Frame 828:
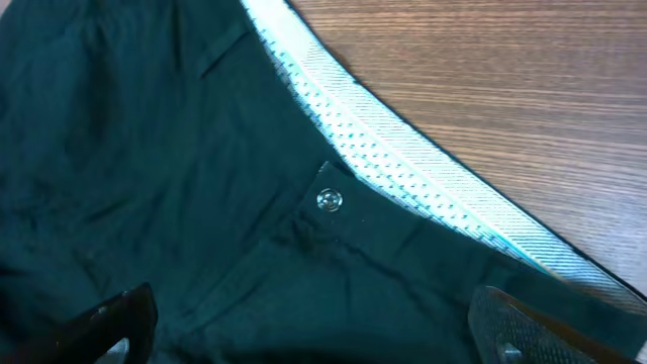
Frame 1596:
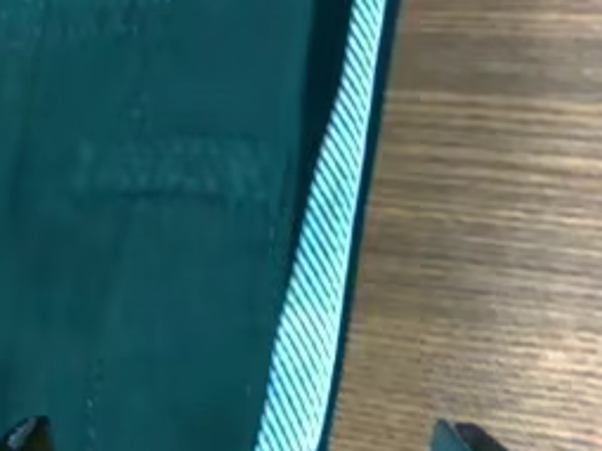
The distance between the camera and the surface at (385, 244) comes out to 175 mm.
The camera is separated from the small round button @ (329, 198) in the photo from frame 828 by 219 mm.
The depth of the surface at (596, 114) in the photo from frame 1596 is 167 mm.
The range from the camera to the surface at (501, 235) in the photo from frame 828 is 197 mm.
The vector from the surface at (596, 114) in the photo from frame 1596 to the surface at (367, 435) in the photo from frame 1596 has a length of 85 mm.
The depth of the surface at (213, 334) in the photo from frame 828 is 247 mm.
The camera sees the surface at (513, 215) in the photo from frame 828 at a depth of 195 mm.
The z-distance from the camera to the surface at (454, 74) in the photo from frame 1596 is 175 mm.
